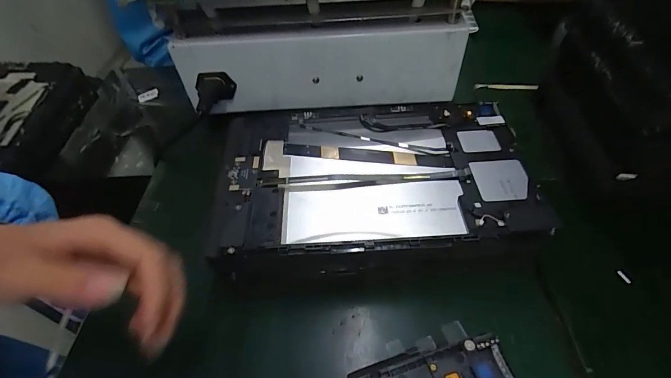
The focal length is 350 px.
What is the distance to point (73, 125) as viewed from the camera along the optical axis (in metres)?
0.530

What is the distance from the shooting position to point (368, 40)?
0.350 metres

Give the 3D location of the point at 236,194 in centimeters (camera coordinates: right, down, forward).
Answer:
(-7.8, 0.4, 27.7)

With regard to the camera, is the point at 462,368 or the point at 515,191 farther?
the point at 515,191

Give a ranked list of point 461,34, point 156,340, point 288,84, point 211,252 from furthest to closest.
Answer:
1. point 288,84
2. point 461,34
3. point 211,252
4. point 156,340

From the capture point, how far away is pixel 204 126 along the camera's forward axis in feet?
1.391

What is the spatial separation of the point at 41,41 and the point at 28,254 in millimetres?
1739

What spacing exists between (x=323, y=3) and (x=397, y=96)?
0.124m

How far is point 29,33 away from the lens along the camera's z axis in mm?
1406

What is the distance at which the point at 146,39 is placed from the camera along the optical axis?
82.9 centimetres

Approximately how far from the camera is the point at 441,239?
24.2cm

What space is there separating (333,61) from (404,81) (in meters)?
0.080

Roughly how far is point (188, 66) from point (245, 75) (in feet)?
0.193

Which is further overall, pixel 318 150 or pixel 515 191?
pixel 318 150

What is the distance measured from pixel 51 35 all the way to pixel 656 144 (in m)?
1.909

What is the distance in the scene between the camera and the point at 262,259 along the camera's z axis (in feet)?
0.806

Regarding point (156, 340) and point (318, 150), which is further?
point (318, 150)

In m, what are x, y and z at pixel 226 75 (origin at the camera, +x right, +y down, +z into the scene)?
(-0.117, -0.122, 0.378)

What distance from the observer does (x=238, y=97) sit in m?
0.400

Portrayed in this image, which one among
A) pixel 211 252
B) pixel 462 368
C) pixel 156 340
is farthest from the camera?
pixel 211 252

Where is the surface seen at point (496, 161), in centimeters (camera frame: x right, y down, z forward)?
(13.3, -2.2, 28.9)

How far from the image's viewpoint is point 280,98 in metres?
0.400

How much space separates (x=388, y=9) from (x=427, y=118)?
11.1 centimetres
